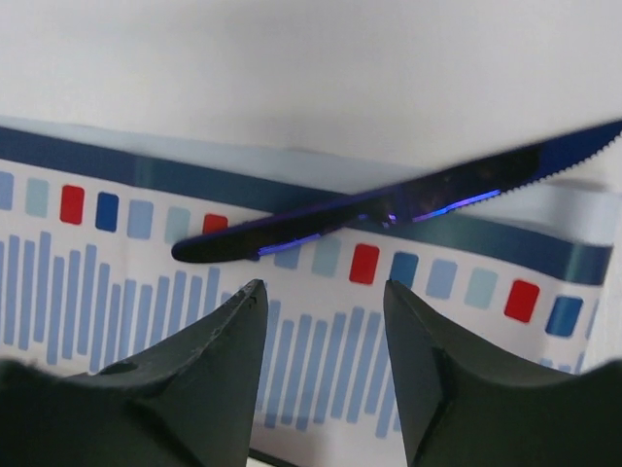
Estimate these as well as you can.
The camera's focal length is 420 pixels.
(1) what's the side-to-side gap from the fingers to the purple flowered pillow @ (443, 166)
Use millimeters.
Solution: I can't answer that: there isn't a purple flowered pillow in the photo.
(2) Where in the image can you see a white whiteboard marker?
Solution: I can't see the white whiteboard marker here.
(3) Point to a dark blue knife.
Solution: (384, 209)
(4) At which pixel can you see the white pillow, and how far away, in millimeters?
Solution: I can't find the white pillow in this picture.
